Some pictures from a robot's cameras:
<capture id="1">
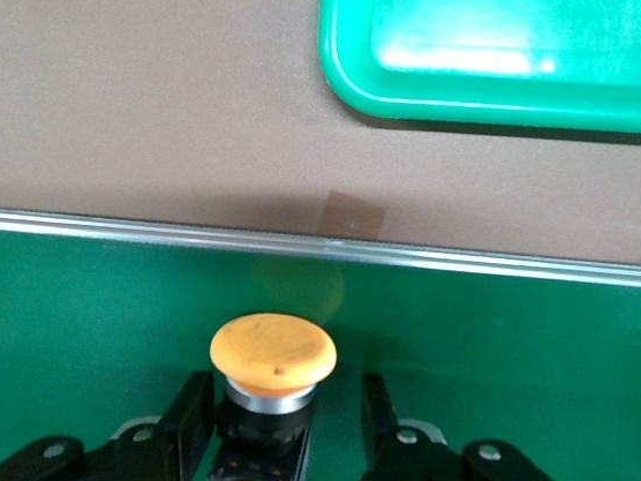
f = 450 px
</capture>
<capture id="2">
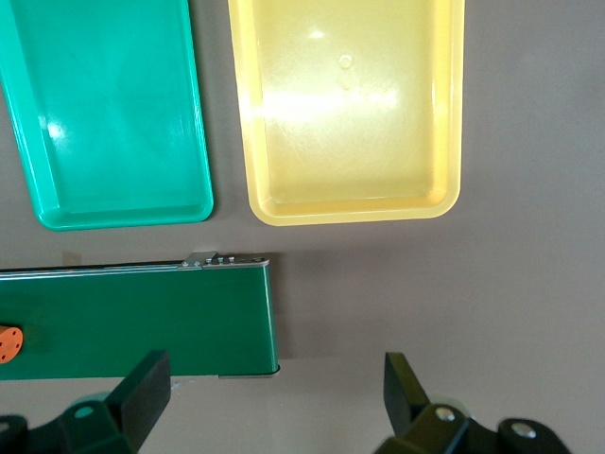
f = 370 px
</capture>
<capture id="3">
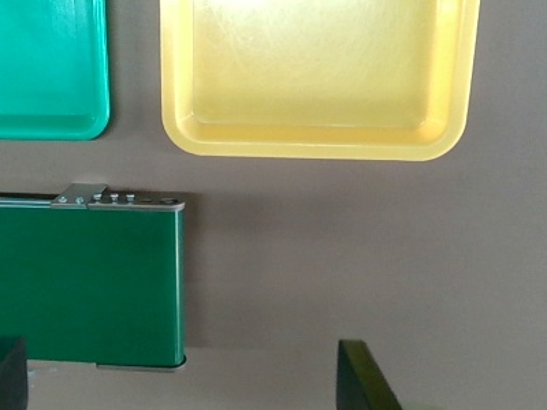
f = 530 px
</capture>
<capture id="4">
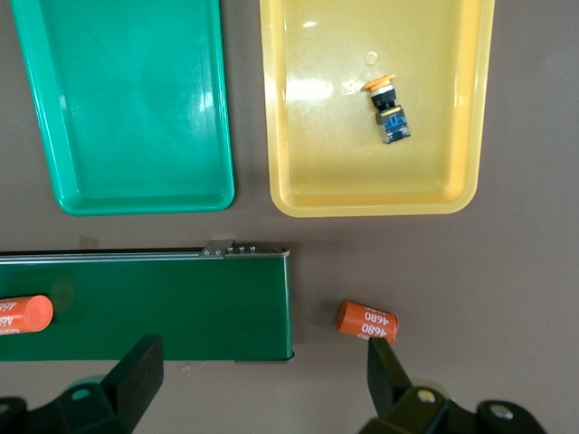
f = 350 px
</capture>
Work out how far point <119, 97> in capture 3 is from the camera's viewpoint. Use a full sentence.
Looking through the camera, point <119, 97> in capture 3 is about 47.9 cm away.
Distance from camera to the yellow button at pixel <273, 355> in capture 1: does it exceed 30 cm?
no
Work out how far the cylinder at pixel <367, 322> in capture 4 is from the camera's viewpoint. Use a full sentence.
The cylinder at pixel <367, 322> in capture 4 appears at a camera distance of 48.9 cm.
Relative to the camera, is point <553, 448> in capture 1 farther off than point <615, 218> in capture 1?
no
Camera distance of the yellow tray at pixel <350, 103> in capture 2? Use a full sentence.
The yellow tray at pixel <350, 103> in capture 2 is at a depth of 45.8 cm.
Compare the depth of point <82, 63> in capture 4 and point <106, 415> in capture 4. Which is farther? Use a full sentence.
Depth comparison of point <82, 63> in capture 4 and point <106, 415> in capture 4: the farther is point <82, 63> in capture 4.
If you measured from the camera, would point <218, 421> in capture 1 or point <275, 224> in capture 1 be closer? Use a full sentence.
Between point <275, 224> in capture 1 and point <218, 421> in capture 1, the nearer to the camera turns out to be point <218, 421> in capture 1.
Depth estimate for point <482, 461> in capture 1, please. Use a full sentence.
As far as I can tell, point <482, 461> in capture 1 is 10.3 cm from the camera.
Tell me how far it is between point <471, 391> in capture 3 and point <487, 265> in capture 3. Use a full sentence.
Point <471, 391> in capture 3 and point <487, 265> in capture 3 are 14.1 cm apart.
